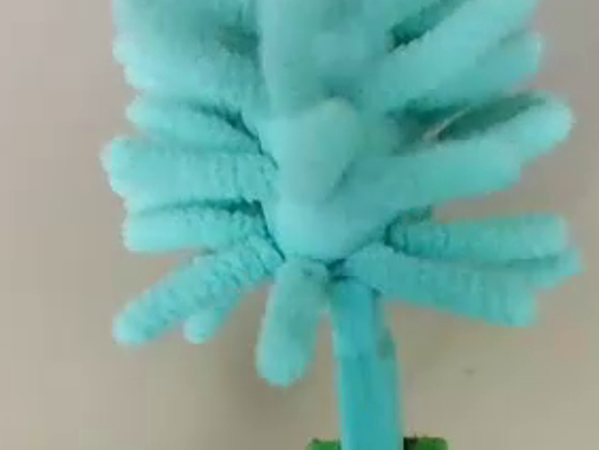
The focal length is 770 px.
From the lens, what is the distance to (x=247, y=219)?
0.12 metres

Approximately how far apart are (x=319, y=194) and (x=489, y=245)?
26mm

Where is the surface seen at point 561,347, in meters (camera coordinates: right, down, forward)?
(0.103, 0.047, 0.287)

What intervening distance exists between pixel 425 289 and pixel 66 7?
174 millimetres

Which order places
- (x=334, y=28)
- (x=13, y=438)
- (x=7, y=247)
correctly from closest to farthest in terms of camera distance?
(x=334, y=28)
(x=7, y=247)
(x=13, y=438)

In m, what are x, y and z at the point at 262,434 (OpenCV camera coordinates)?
(-0.015, 0.081, 0.289)

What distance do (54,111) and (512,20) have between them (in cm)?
17.8

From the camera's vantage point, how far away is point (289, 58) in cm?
10.0

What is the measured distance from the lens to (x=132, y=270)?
0.26 meters

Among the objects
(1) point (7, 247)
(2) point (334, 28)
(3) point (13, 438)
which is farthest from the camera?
(3) point (13, 438)

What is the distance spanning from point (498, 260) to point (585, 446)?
0.24m

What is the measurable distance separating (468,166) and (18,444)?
0.798 ft

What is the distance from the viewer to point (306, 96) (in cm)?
10.1

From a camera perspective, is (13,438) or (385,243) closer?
(385,243)

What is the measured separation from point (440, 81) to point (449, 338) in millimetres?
193

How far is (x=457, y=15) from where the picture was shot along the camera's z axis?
0.336 feet

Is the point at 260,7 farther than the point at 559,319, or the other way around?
the point at 559,319

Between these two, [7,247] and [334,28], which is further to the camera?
[7,247]

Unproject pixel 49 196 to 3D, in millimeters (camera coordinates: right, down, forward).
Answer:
(-84, -11, 251)

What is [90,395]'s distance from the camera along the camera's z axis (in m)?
0.28

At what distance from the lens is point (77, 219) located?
0.836ft

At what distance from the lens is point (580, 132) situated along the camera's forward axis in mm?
258

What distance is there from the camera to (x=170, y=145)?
11.9 cm
